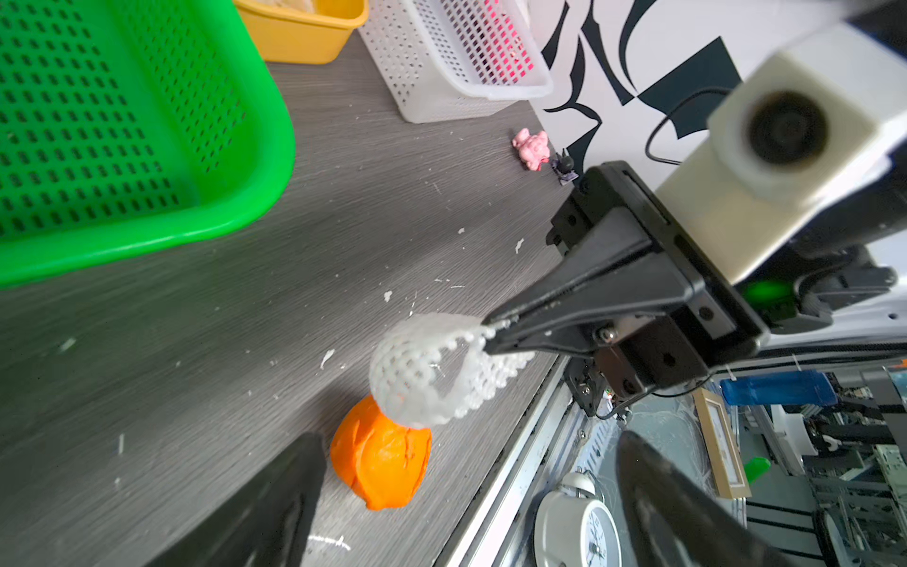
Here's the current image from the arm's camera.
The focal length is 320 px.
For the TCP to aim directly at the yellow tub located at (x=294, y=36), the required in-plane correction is 6 in to the left and 5 in up.
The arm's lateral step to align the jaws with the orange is 2 in to the left.
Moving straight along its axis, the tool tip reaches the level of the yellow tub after 11 in.
